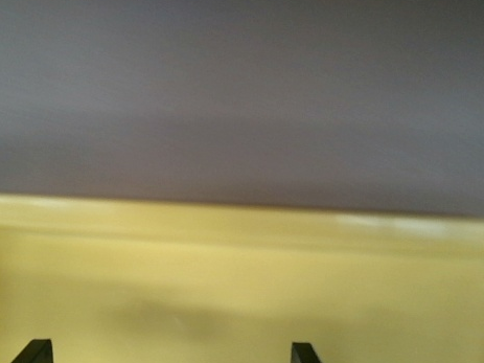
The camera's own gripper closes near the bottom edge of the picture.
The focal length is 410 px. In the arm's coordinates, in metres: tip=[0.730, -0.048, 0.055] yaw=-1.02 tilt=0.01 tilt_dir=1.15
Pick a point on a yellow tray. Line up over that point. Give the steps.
Yellow tray: at (173, 307)
Where the gripper would land: (182, 302)
Error right in the picture ≈ -0.005 m
Error up in the picture ≈ -0.002 m
Picture right, in the arm's axes = (cos(yaw), sin(yaw)) = (cos(-1.02), sin(-1.02)) = (0.523, -0.852)
Picture up, in the arm's axes = (-sin(yaw), cos(yaw)) = (0.852, 0.523)
Move = error right × picture right + error up × picture up = -0.005 × (0.523, -0.852) + (-0.002) × (0.852, 0.523) = (-0.004, 0.003) m
New position = tip + move = (0.730, -0.048) + (-0.004, 0.003) = (0.726, -0.045) m
Distance to move = √((-0.004)² + 0.003²) = 0.005 m
Lined up to begin with (within 0.02 m)? 0.005 < 0.02, so yes
